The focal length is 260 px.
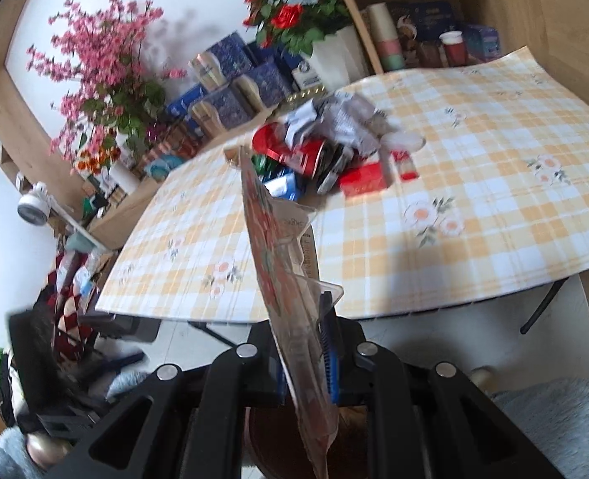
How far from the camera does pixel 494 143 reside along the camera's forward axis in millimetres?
261

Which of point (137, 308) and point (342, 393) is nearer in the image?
point (342, 393)

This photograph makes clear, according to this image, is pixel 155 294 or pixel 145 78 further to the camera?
pixel 145 78

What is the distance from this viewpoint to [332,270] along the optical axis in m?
0.268

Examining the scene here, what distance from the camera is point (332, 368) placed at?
6.9cm

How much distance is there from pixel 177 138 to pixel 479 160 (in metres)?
0.958

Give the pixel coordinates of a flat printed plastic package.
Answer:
[292, 272]

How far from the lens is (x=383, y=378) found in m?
0.060

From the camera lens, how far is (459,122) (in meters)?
0.319

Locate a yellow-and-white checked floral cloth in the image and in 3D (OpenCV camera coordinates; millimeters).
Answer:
(492, 188), at (227, -59, 227)

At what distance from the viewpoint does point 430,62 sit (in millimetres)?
505

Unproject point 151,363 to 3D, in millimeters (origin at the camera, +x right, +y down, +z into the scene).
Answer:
(-684, 586, 980)

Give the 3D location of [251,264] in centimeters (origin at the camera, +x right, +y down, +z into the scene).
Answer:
(-5.6, 3.3, 33.2)

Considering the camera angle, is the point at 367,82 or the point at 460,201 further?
the point at 367,82

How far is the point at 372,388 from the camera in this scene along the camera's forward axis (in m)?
0.060

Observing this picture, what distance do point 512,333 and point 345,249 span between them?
594mm

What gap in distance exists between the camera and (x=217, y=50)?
678 millimetres

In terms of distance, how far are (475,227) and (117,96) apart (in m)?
1.258

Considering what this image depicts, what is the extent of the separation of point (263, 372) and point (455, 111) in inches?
18.56
